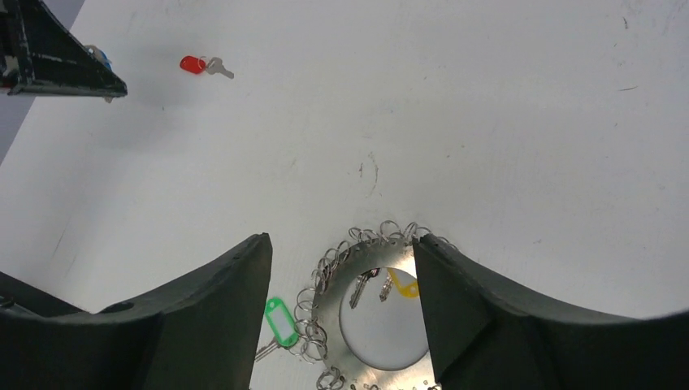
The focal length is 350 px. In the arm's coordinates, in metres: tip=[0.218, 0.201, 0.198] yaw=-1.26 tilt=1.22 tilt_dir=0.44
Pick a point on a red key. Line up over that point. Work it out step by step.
Red key: pixel (192, 64)
Spot straight below the gripper: (411, 278)
Error right in the picture ≈ -0.279 m
Error up in the picture ≈ 0.293 m
Picture right, in the arm's axes = (cos(yaw), sin(yaw)) = (cos(-1.26), sin(-1.26)) = (0.306, -0.952)
Picture up, in the arm's axes = (-sin(yaw), cos(yaw)) = (0.952, 0.306)
Move = error right × picture right + error up × picture up = -0.279 × (0.306, -0.952) + 0.293 × (0.952, 0.306) = (0.194, 0.355) m
Target = tip + move = (0.218, 0.201) + (0.194, 0.355) = (0.412, 0.556) m
Distance to move = √(0.194² + 0.355²) = 0.405 m
Lined up before moving (within 0.02 m)? 0.405 ≥ 0.02, so no
